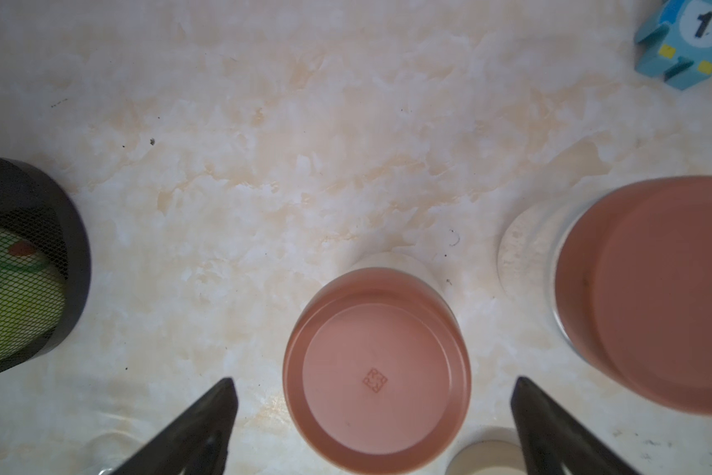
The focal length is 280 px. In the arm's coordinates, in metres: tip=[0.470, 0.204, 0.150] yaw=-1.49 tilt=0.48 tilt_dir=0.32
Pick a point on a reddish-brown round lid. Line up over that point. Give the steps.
Reddish-brown round lid: pixel (670, 278)
Going straight down, the gripper lands at: (381, 371)
Gap right in the picture ≈ 0.106 m
Gap up in the picture ≈ 0.039 m
Picture right, in the arm's axes = (cos(yaw), sin(yaw)) = (cos(-1.49), sin(-1.49)) = (0.081, -0.997)
Picture up, in the arm's axes = (-sin(yaw), cos(yaw)) = (0.997, 0.081)
Move = gap right × picture right + gap up × picture up = 0.106 × (0.081, -0.997) + 0.039 × (0.997, 0.081) = (0.047, -0.103) m
New position = tip + move = (0.470, 0.204) + (0.047, -0.103) = (0.517, 0.101) m
Length of the move = √(0.047² + (-0.103)²) = 0.113 m
Lined up before the move (within 0.02 m)? 0.113 ≥ 0.02, so no
